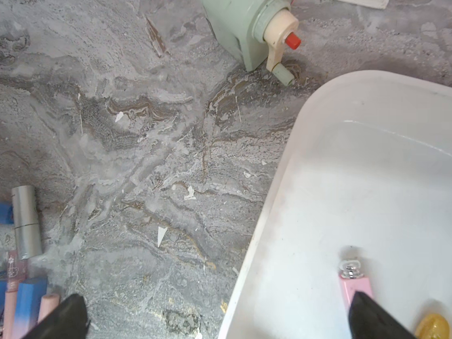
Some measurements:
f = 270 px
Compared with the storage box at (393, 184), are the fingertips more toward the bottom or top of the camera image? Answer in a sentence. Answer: The fingertips are closer to the bottom edge than the storage box at (393, 184).
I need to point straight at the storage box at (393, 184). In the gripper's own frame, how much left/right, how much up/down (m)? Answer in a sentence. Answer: To center the storage box at (393, 184) on the tool axis, the gripper moves 0.149 m right and 0.040 m down.
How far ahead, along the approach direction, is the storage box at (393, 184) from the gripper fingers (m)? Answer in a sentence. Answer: Along where the gripper points, the separation between its tips and the storage box at (393, 184) is 0.140 m.
